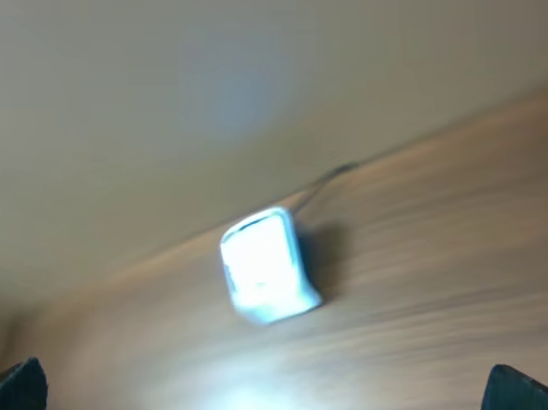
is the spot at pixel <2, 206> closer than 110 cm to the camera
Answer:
yes
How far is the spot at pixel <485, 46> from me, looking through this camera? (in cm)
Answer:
Estimated at 50.3 cm.
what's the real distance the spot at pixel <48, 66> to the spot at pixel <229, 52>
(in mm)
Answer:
It comes to 202 mm.
